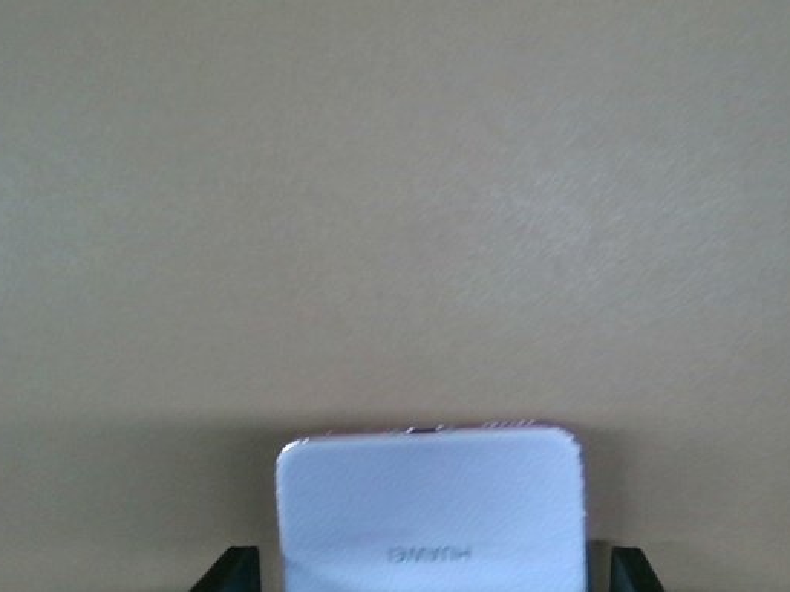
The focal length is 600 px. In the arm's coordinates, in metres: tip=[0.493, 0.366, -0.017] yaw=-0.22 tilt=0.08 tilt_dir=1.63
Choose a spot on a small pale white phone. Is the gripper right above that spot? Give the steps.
Small pale white phone: pixel (432, 548)
Spot straight below the gripper: (436, 561)
Offset right in the picture ≈ 0.001 m
Offset up in the picture ≈ 0.013 m
Picture right, in the arm's axes = (cos(yaw), sin(yaw)) = (cos(-0.22), sin(-0.22)) = (0.976, -0.218)
Picture up, in the arm's axes = (-sin(yaw), cos(yaw)) = (0.218, 0.976)
Move = offset right × picture right + offset up × picture up = 0.001 × (0.976, -0.218) + 0.013 × (0.218, 0.976) = (0.004, 0.012) m
Target = tip + move = (0.493, 0.366) + (0.004, 0.012) = (0.497, 0.378) m
Length of the move = √(0.004² + 0.012²) = 0.013 m
Lined up (within 0.02 m)? 0.013 < 0.02, so yes
